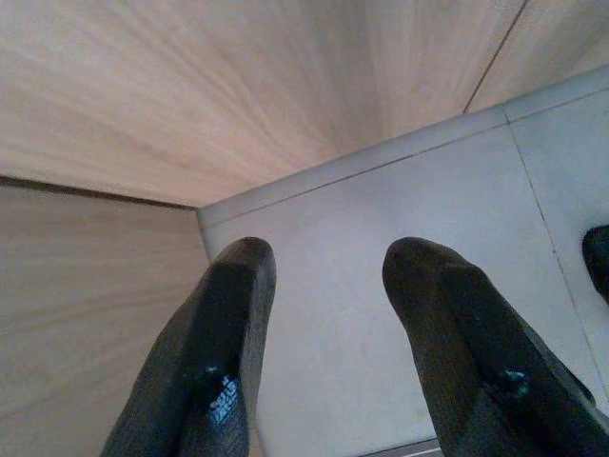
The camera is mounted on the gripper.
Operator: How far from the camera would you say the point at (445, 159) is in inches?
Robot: about 25.9 inches
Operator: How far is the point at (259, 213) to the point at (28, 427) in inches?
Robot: about 18.2 inches
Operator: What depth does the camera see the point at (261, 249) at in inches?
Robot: about 3.6 inches
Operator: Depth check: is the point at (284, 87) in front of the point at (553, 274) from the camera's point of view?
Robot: yes
